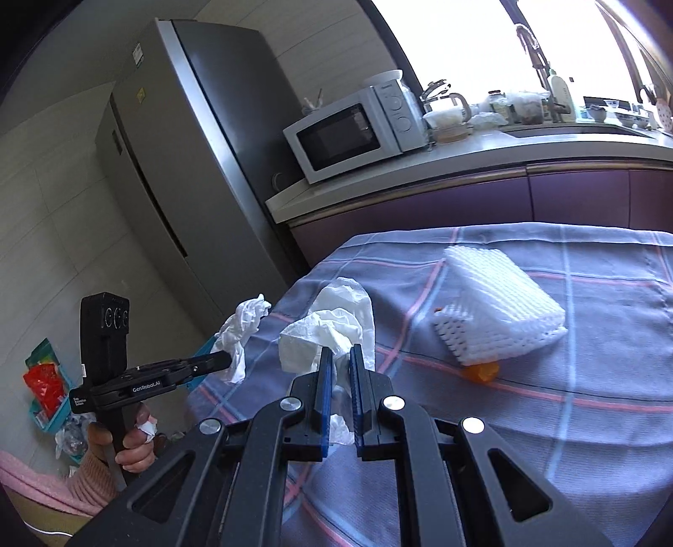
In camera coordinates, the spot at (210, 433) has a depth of 62 mm.
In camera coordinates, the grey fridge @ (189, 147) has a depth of 622 mm.
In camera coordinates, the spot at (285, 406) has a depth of 77 mm.
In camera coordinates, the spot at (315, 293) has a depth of 383 mm.
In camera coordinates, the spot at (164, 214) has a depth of 889 mm.
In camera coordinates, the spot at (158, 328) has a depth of 1227 mm.
